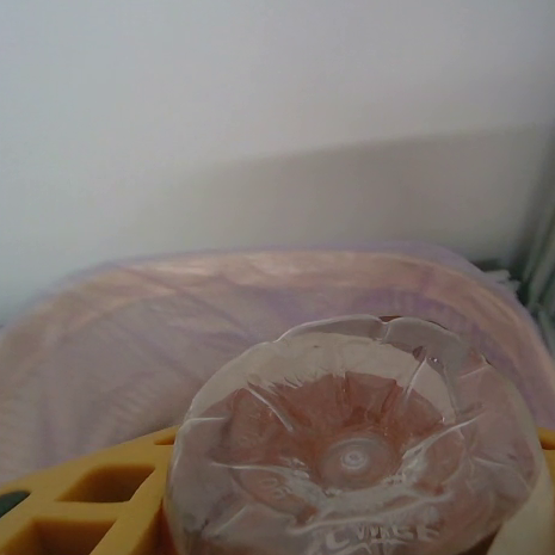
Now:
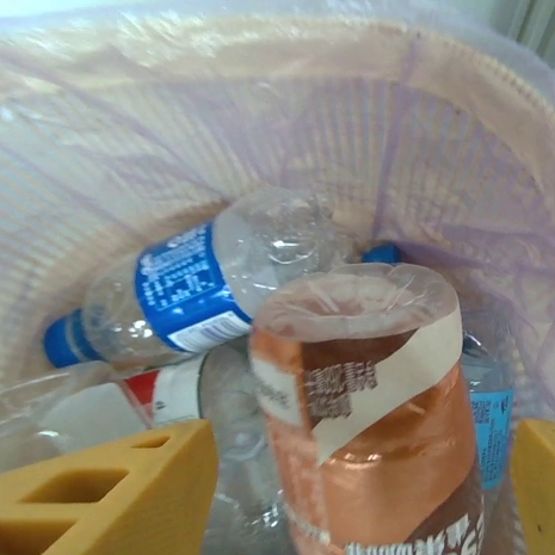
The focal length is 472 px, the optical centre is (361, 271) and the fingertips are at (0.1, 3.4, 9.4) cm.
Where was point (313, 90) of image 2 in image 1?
[355, 297]
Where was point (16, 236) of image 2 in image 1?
[119, 389]
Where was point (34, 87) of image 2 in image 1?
[160, 292]
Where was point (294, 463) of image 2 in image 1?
out of view
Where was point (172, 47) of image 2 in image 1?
[262, 273]
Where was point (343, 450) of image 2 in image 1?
out of view
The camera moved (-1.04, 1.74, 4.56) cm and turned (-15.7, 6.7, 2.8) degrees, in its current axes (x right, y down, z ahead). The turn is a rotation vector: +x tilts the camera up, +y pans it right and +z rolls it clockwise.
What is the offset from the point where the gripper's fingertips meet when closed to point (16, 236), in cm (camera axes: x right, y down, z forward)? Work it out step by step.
Same point in image 1: (119, 389)
Lens distortion: small
Corrected for the turn = (119, 389) rotated by (15.7, -6.7, -2.8) degrees = (58, 274)
Disparity in x = 58 - 16 = 42 px
Pixels from centre = 58 - 361 = -303 px
Depth = (focal length * move right - pixels from centre * move ahead) / disparity = (472 * (-1.04) - (-303) * 4.56) / 42 = (-490.88 - (-1381.68)) / 42 = 890.8 / 42 = 21.2 cm
Right of the camera: about -15.7 cm
Down from the camera: about -1.6 cm
Offset = (right, down, depth) - fingertips = (-15.7, -1.6, 21.2) - (0.1, 3.4, 9.4) = (-15.8, -5.0, 11.8) cm
Between the fingers? no
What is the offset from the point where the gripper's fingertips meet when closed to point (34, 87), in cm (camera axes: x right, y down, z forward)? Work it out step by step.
Same point in image 1: (160, 292)
Lens distortion: small
Corrected for the turn = (160, 292) rotated by (15.7, -6.7, -2.8) degrees = (83, 170)
Disparity in y = 170 - 87 = 83 px
Pixels from centre = 170 - 271 = -101 px
Depth = (focal length * move down - pixels from centre * move ahead) / disparity = (472 * 1.74 - (-101) * 4.56) / 83 = (821.28 - (-460.56)) / 83 = 1281.84 / 83 = 15.4 cm
Right of the camera: about -10.8 cm
Down from the camera: about -6.1 cm
Offset = (right, down, depth) - fingertips = (-10.8, -6.1, 15.4) - (0.1, 3.4, 9.4) = (-10.9, -9.5, 6.0) cm
Between the fingers? no
